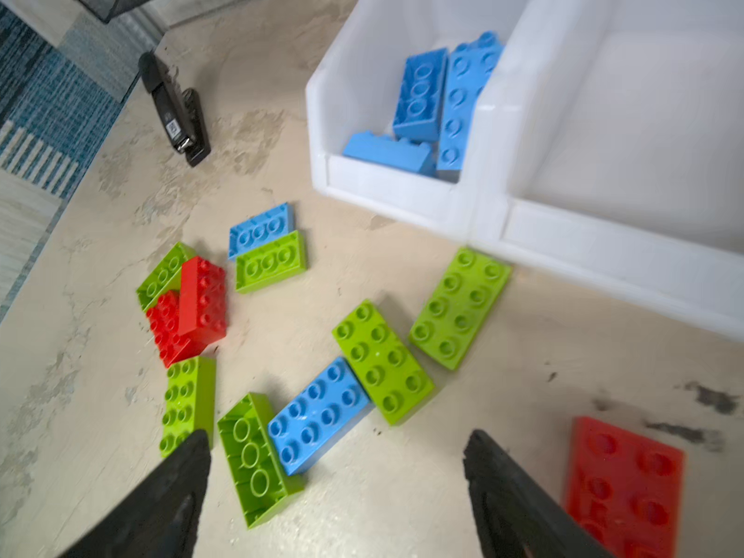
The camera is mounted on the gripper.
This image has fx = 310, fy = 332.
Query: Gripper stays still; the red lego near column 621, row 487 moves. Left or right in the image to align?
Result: Left.
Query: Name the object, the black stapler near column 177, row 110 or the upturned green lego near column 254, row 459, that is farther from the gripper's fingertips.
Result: The black stapler.
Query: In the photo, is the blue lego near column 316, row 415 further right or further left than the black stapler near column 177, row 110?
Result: Right.
